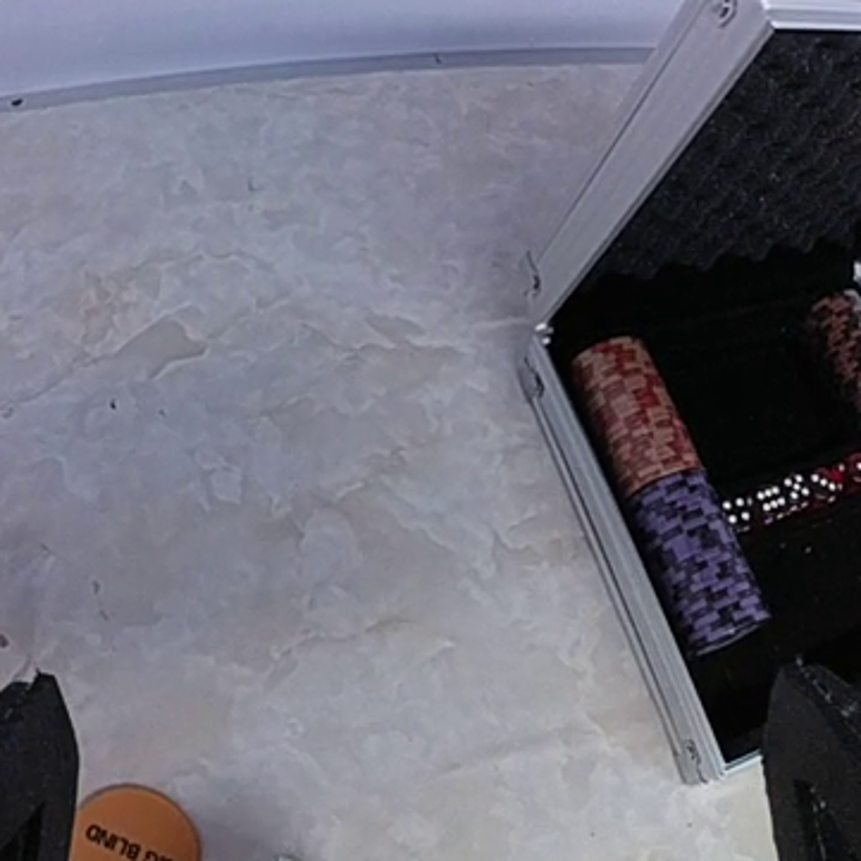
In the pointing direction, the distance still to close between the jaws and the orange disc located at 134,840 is 0.08 m.
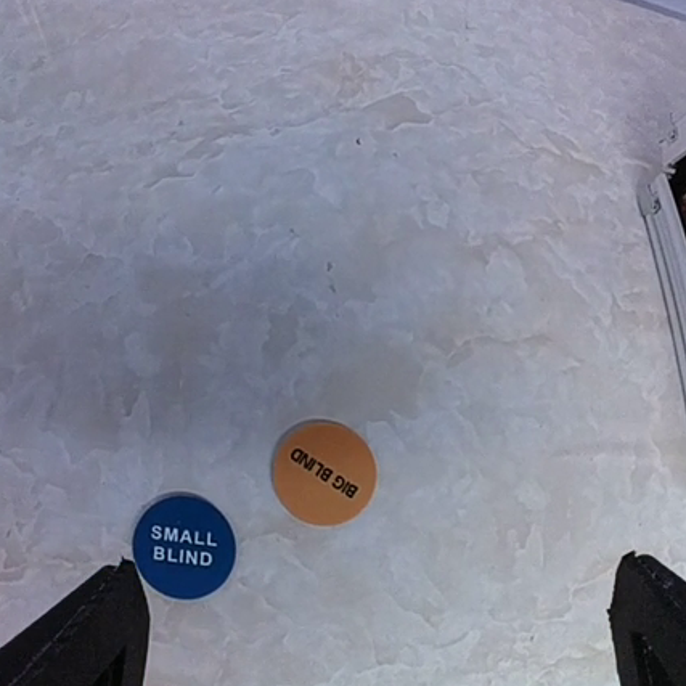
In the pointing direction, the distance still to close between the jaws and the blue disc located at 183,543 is 0.11 m.
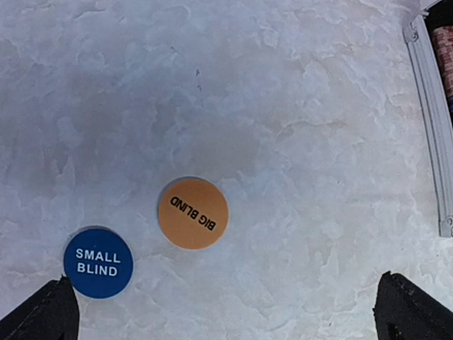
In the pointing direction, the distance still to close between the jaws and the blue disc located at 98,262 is 0.10 m.
